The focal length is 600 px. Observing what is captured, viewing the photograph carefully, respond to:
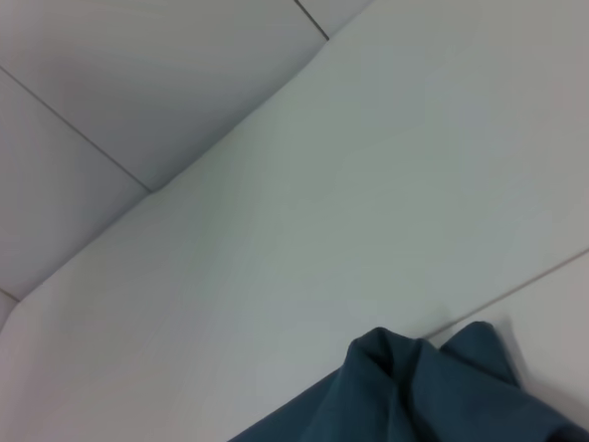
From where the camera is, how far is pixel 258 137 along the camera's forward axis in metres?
0.831

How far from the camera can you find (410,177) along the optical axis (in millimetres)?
500

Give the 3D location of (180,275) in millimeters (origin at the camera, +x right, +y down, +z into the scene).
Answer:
(-134, 64, 713)

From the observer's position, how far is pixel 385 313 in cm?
41.5

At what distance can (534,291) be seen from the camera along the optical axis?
336mm

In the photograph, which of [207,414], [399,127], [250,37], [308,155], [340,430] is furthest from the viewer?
[250,37]

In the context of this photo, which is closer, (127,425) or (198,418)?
(198,418)

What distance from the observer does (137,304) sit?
0.751m

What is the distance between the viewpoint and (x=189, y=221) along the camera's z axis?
31.97 inches

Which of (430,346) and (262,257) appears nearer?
(430,346)

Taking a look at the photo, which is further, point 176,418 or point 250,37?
point 250,37

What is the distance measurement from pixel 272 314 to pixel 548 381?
265 mm

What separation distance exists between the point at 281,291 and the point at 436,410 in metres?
0.252

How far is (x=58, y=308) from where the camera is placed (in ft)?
3.227

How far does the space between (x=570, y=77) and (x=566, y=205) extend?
0.126 m

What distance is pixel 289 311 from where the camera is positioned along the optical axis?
1.643 feet

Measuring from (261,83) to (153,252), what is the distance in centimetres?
29.6

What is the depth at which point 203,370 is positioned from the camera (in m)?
0.538

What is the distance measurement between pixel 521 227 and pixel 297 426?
187 mm

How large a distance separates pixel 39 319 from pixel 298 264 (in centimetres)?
65.5

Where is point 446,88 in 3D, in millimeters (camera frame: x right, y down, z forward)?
(139, -122, 553)

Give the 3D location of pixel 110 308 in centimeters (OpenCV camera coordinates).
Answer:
(-24.4, 11.6, 81.1)

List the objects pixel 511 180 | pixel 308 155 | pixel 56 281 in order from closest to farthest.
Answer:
pixel 511 180 → pixel 308 155 → pixel 56 281
